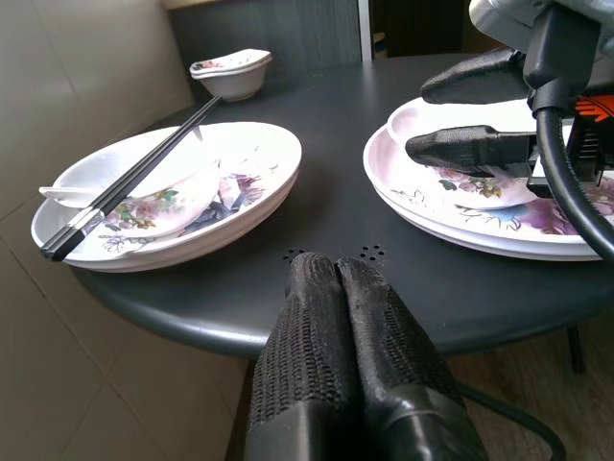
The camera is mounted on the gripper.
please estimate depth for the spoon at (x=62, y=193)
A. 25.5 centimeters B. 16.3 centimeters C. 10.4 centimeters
A. 25.5 centimeters
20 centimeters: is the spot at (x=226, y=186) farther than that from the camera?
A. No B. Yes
B. Yes
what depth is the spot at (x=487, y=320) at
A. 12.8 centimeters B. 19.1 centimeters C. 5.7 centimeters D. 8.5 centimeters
B. 19.1 centimeters
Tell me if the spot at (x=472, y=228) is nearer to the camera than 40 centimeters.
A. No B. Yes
B. Yes
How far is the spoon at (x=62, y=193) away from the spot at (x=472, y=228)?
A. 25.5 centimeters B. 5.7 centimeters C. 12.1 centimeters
A. 25.5 centimeters
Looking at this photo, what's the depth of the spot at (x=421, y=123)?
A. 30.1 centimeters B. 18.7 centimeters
A. 30.1 centimeters
